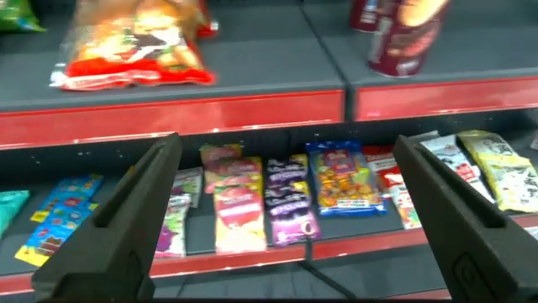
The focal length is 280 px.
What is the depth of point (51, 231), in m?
0.62
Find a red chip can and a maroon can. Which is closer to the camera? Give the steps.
Red chip can: pixel (363, 18), depth: about 43.2 cm
Maroon can: pixel (409, 20), depth: about 29.7 cm
Compare the depths: 29.7 < 43.2
Answer: maroon can
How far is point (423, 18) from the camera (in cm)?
29.1
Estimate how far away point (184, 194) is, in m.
0.68
